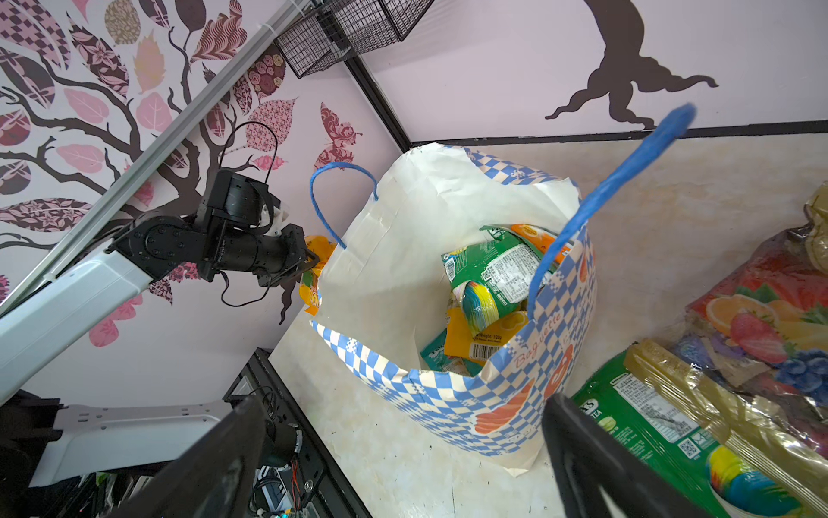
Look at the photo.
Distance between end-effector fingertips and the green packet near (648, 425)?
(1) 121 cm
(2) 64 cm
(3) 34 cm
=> (3) 34 cm
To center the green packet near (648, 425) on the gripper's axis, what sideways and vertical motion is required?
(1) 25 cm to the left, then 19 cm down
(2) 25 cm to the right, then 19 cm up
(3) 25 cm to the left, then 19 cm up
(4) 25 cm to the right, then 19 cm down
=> (4) 25 cm to the right, then 19 cm down
